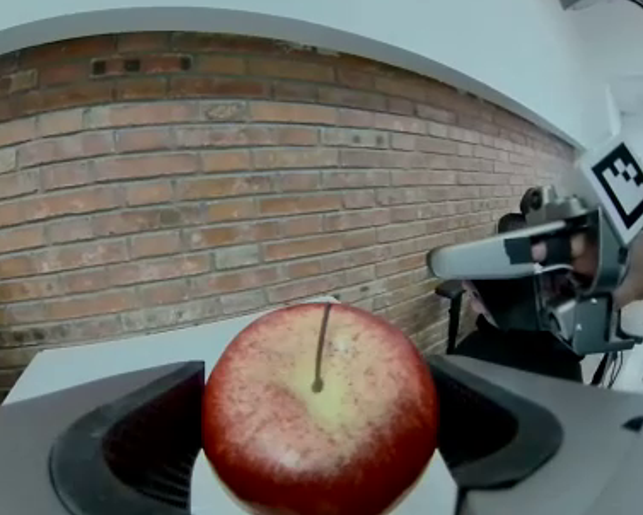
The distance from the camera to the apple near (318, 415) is 7 centimeters.
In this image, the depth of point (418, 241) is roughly 88 centimeters.
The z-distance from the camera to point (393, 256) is 84 centimeters.
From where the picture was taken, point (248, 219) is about 59 centimeters away.
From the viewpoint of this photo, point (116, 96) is 39 centimeters away.
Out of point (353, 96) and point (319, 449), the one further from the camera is point (353, 96).
